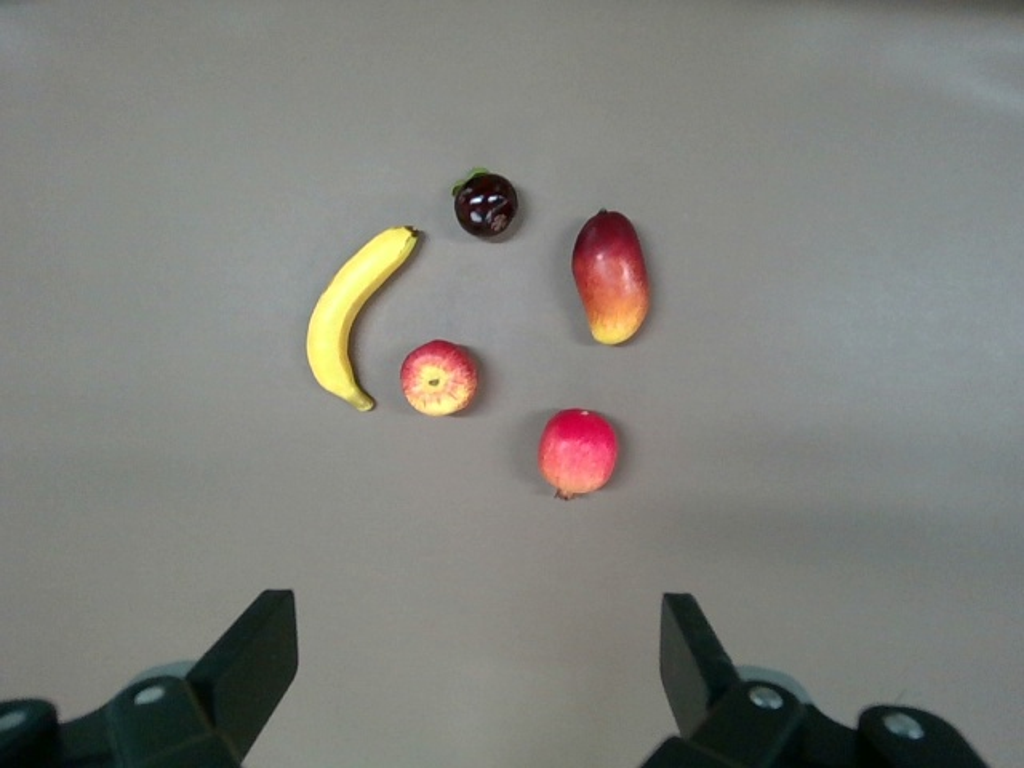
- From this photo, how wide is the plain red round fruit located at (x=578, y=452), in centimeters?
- 7.4cm
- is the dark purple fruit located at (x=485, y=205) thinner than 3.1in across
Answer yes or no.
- yes
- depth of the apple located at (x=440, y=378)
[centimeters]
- 57.9cm, roughly.
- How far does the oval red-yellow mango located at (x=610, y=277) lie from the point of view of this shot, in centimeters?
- Estimated at 56.1cm.
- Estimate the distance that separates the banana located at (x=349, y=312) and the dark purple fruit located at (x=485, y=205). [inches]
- It's about 6.7in.
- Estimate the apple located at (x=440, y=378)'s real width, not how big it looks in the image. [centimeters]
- Just about 7.2cm.
